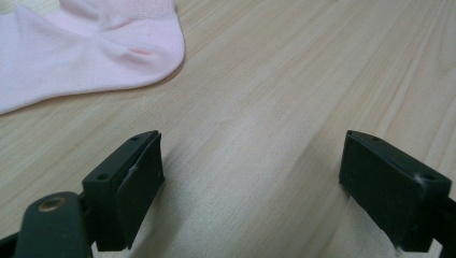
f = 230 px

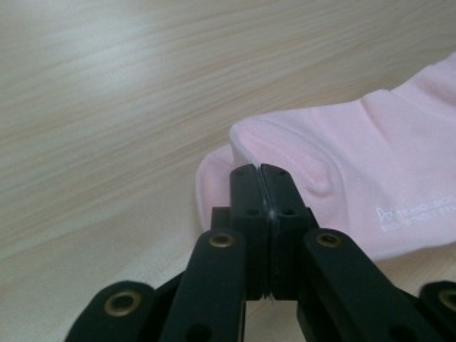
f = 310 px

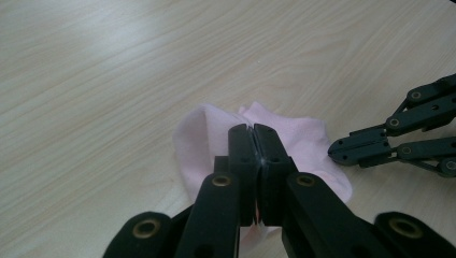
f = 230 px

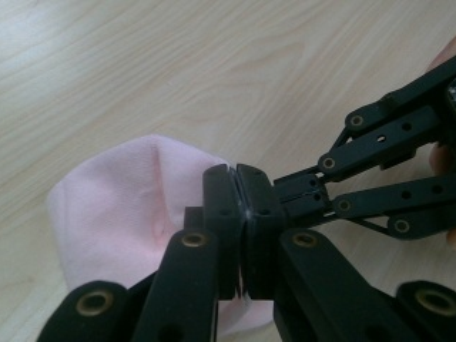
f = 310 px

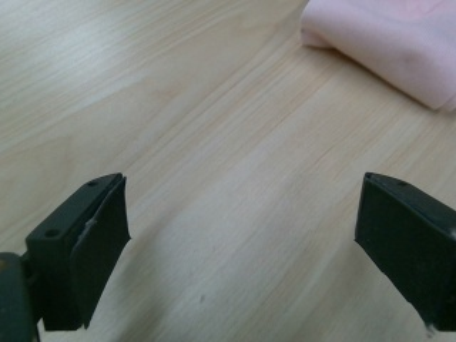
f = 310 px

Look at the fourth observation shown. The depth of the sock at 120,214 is 15 centimeters.
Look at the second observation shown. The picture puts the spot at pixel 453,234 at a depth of 14 centimeters.
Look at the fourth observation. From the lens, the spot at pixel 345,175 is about 15 centimeters away.
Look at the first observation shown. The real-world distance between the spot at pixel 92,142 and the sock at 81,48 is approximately 7 centimeters.
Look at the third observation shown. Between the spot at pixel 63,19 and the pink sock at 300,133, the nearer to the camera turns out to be the pink sock at 300,133.
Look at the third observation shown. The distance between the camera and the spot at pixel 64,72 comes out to 20 centimeters.
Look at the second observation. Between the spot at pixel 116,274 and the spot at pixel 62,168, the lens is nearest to the spot at pixel 116,274.
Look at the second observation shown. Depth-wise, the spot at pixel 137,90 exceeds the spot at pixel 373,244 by 5 centimeters.
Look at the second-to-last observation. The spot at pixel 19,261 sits 14 centimeters from the camera.
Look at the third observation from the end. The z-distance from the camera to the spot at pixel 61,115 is 19 centimeters.
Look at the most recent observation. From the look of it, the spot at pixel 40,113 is 14 centimeters from the camera.
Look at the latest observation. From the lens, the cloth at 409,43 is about 15 centimeters away.
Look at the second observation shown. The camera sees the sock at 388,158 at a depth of 16 centimeters.
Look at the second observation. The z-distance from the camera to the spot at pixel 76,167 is 15 centimeters.
